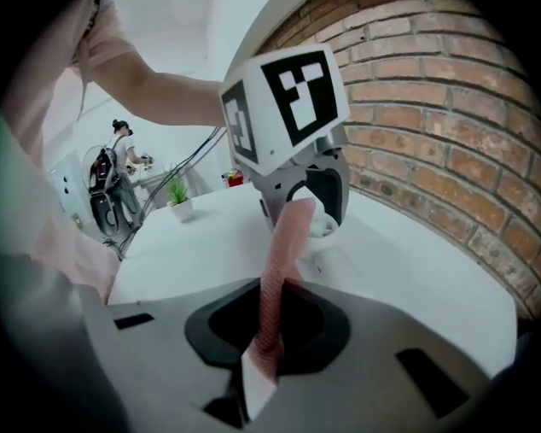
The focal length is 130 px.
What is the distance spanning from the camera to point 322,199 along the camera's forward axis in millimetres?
182

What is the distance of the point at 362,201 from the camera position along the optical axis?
11.34 inches

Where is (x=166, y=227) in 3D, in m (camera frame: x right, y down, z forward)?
(-0.246, 0.028, 0.258)

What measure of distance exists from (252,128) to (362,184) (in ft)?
1.208

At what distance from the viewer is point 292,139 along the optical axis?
0.232 ft

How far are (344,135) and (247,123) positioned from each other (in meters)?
0.080

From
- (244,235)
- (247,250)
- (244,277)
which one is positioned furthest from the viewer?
(244,235)

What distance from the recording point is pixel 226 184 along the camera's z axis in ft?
4.894

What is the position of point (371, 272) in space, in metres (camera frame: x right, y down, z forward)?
(0.133, 0.075, 0.136)

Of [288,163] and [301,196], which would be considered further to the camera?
[301,196]

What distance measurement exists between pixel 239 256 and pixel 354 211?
25.6 cm

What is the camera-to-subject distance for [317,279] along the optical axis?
143 millimetres

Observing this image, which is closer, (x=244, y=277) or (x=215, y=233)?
(x=244, y=277)

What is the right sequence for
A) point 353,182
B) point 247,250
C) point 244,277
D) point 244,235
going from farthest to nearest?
point 353,182, point 244,235, point 247,250, point 244,277

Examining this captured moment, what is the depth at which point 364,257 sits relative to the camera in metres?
0.159

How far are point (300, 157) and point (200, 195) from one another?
7.824 ft

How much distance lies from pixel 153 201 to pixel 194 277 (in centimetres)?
227.5

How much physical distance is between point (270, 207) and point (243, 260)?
9.6cm

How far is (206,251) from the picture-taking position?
0.641ft

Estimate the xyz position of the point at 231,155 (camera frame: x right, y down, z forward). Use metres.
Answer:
(-0.603, -0.938, 1.839)

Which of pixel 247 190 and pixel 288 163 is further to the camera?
pixel 247 190

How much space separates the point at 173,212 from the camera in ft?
0.829

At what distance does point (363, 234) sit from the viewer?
0.197 metres
